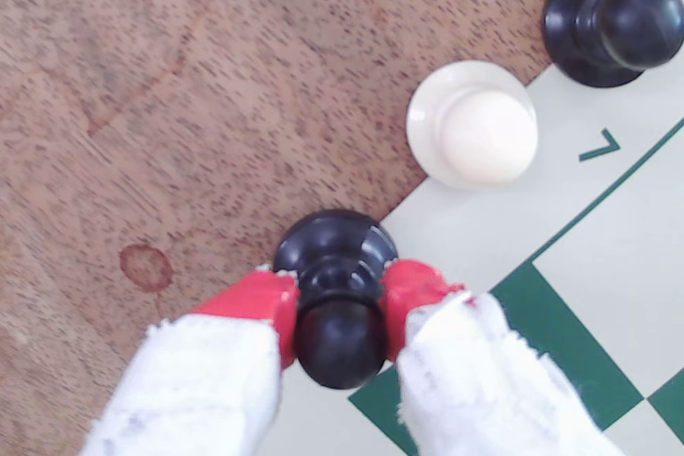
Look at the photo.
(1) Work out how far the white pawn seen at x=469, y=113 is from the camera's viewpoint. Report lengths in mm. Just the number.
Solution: 115
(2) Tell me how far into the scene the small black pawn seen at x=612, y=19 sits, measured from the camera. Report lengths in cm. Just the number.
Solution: 9
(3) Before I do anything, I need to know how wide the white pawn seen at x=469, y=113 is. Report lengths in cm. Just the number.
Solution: 2
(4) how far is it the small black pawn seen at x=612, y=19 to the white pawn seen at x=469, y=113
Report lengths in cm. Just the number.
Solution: 3
